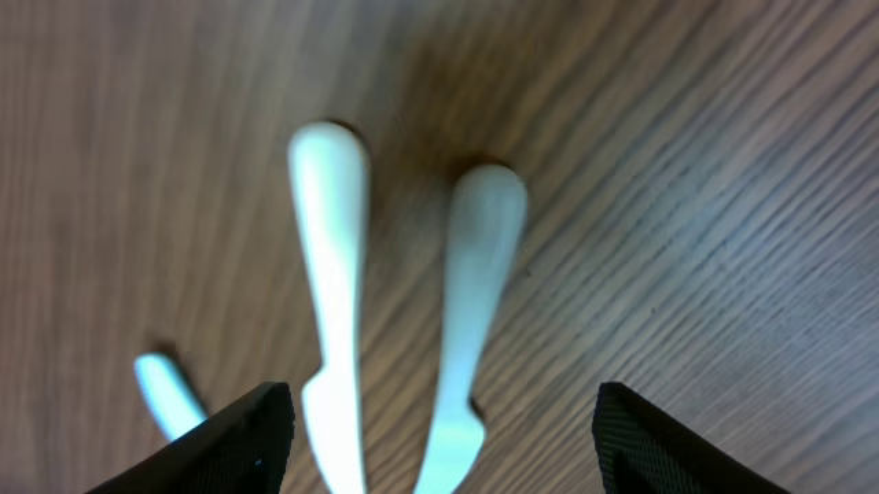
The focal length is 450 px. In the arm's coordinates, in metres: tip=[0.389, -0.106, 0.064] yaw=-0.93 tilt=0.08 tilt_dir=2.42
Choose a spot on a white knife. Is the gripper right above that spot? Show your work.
White knife: at (489, 196)
Going straight down, the gripper lands at: (451, 267)
Offset right in the picture ≈ 0.012 m
Offset up in the picture ≈ 0.026 m
Picture right, in the arm's axes = (cos(yaw), sin(yaw)) = (cos(-0.93), sin(-0.93)) = (0.598, -0.802)
Picture up, in the arm's axes = (-sin(yaw), cos(yaw)) = (0.802, 0.598)
Move = offset right × picture right + offset up × picture up = 0.012 × (0.598, -0.802) + 0.026 × (0.802, 0.598) = (0.028, 0.006) m
Target = tip + move = (0.389, -0.106) + (0.028, 0.006) = (0.417, -0.100) m
Length of the move = √(0.028² + 0.006²) = 0.029 m
Lined up (within 0.02 m)? 0.029 ≥ 0.02, so no
